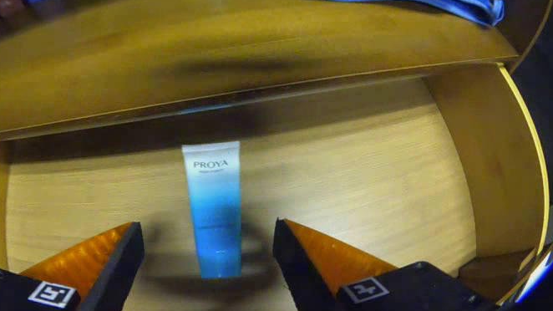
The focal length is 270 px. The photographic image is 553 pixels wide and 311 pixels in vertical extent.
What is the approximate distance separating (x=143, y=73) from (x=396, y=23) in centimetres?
19.2

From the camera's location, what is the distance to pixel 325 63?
0.518 feet

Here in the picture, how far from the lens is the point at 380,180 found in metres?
0.244

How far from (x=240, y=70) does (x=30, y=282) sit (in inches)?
6.28

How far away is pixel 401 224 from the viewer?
0.230m

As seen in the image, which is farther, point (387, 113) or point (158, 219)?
point (387, 113)

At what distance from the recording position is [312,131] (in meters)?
0.255

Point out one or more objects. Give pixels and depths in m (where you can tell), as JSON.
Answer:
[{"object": "brown wooden countertop", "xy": [185, 50], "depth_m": 0.155}, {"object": "pulled-out wooden drawer", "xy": [510, 160]}, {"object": "white-and-blue plastic cosmetic tube", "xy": [213, 210]}]

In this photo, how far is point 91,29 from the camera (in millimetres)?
157

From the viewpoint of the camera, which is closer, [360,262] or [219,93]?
[360,262]

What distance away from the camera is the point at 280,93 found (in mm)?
147

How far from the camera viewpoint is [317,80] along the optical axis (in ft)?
0.494

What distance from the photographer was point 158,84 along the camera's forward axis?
144 millimetres

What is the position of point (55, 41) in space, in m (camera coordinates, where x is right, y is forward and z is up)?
(-0.177, 0.151, 0.105)

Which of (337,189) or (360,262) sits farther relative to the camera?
(337,189)

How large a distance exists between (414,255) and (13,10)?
1.730 feet

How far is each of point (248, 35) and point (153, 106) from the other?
82 mm

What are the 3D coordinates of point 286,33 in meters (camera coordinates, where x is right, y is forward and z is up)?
(0.011, 0.165, 0.090)
